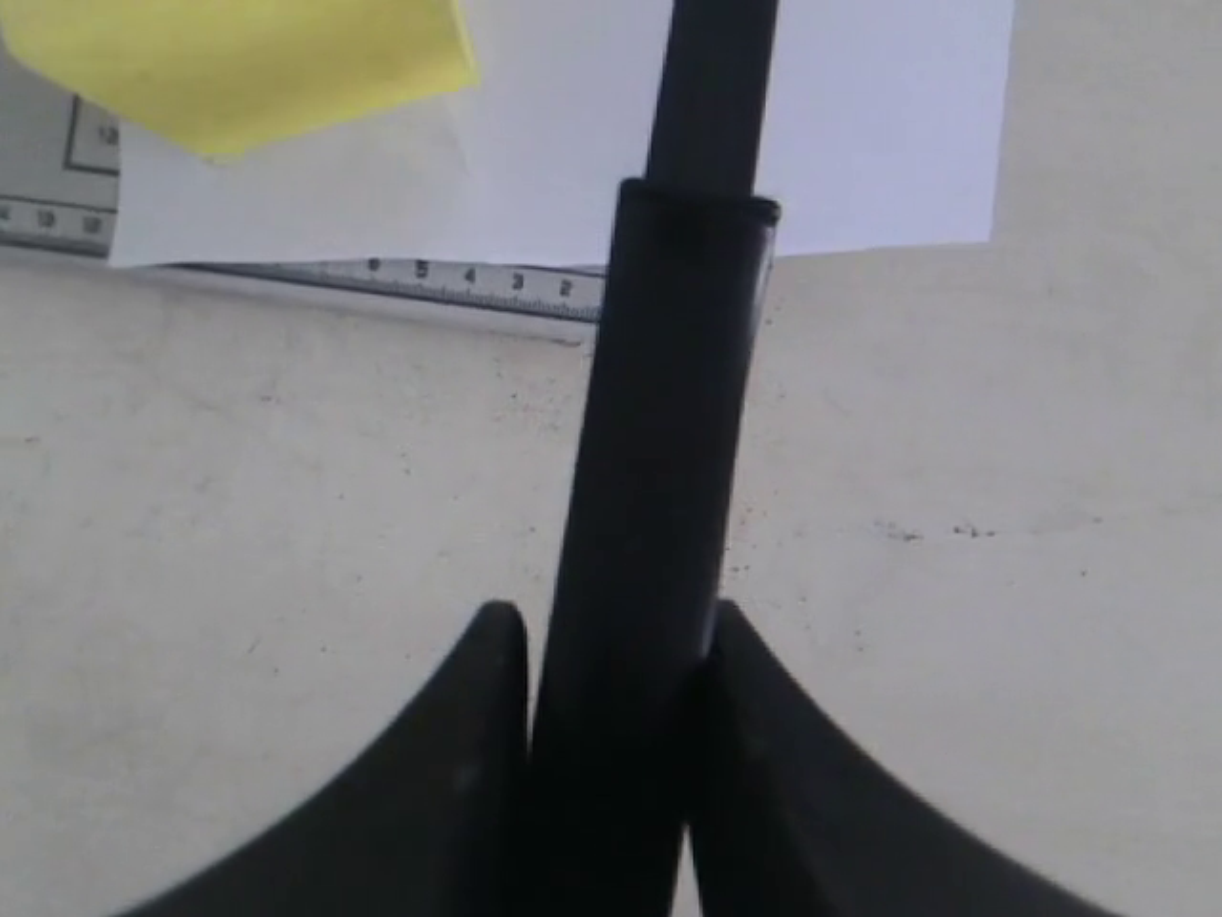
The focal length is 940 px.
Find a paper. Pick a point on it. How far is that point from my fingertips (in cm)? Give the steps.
Where the fingertips would meet: pixel (603, 669), depth ~ 12.0 cm
Paper: pixel (226, 77), depth ~ 16.0 cm
Forward = object depth - fingertip depth = 16.0 - 12.0 = 4.0 cm
Right of the fingertips ~ -6.4 cm
Down from the fingertips ~ -9.0 cm
Straight-line distance = sqrt(forward**2 + right**2 + down**2) = sqrt(4.0**2 + (-6.4)**2 + (-9.0)**2) = 11.7 cm
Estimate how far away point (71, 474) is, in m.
0.237
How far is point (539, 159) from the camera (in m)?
0.190
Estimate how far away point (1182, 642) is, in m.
0.216
